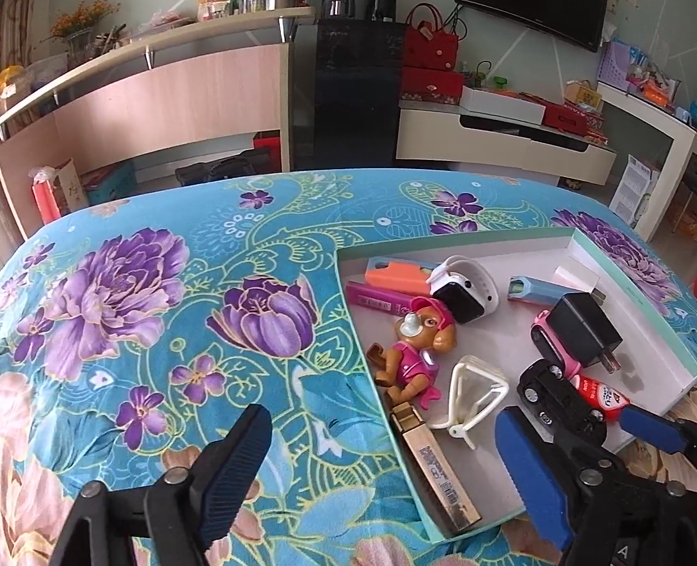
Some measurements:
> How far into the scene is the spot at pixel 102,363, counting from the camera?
Approx. 21.5 cm.
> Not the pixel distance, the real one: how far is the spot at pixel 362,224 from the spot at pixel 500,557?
Approx. 32.1 cm.
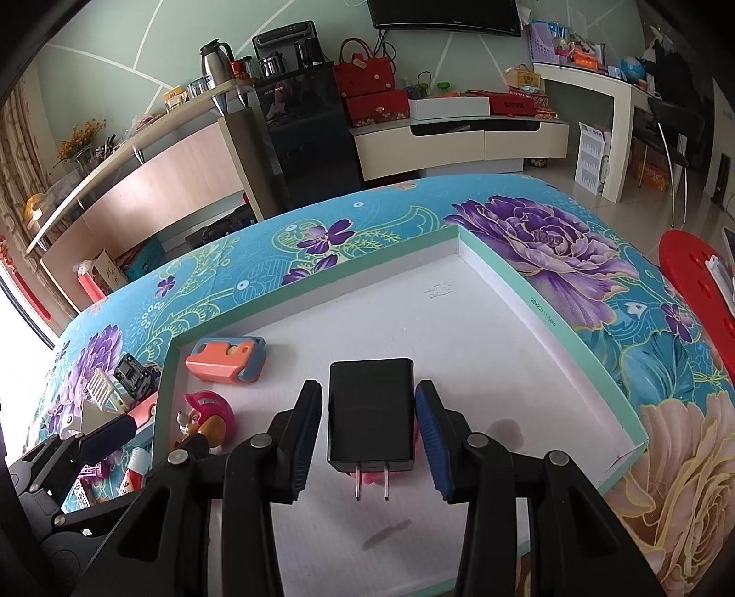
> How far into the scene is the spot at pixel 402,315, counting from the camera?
Approx. 21.8 cm.
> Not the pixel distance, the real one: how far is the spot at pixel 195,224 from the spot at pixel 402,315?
Approx. 172.1 cm.
